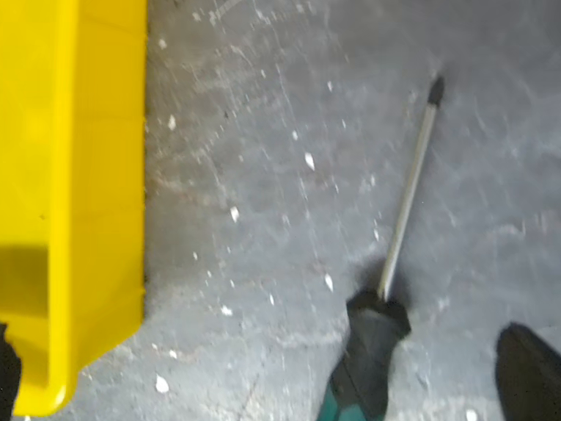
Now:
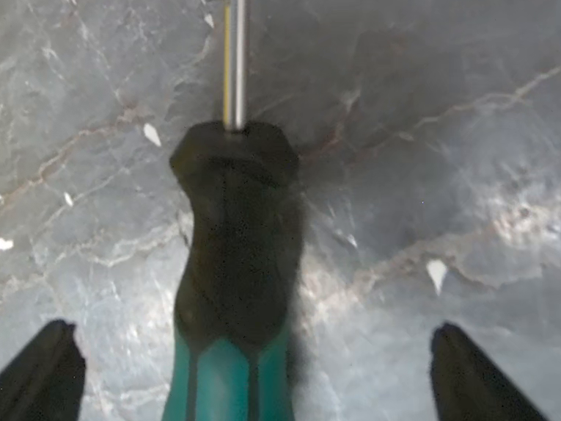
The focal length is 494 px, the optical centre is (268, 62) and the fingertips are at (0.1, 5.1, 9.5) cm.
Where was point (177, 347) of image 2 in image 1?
[328, 404]
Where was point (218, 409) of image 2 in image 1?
out of view
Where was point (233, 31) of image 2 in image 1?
[395, 247]
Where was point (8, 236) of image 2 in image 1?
[230, 307]
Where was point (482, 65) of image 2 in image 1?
[517, 312]
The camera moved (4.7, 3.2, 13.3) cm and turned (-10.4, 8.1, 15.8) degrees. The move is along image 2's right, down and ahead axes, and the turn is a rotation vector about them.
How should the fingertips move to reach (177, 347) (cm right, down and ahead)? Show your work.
In image 1: (328, 404)
Lens distortion: small
Without the rotation = (328, 404) rotated by (10.4, -8.1, -15.8) degrees = (325, 265)
Disparity in x = 325 - 177 = 148 px
Pixels from centre = 325 - 268 = 57 px
Depth = (focal length * move right - pixels from centre * move ahead) / disparity = (494 * 4.7 - 57 * 13.3) / 148 = (2321.8 - 758.1) / 148 = 1563.7 / 148 = 10.6 cm
Right of the camera ≈ -1.9 cm
Down from the camera ≈ 5.7 cm
Offset = (right, down, depth) - fingertips = (-1.9, 5.7, 10.6) - (0.1, 5.1, 9.5) = (-2.0, 0.6, 1.1) cm
If I closed now, would that point be between the fingertips? maybe
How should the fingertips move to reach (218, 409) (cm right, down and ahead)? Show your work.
In image 1: out of view, so can't triangulate
Depth by eye ≈ 10.6 cm
Right of the camera ≈ -1.1 cm
Down from the camera ≈ 6.9 cm
Offset = (right, down, depth) - fingertips = (-1.1, 6.9, 10.6) - (0.1, 5.1, 9.5) = (-1.2, 1.8, 1.1) cm
If I closed now, would that point be between the fingertips? no
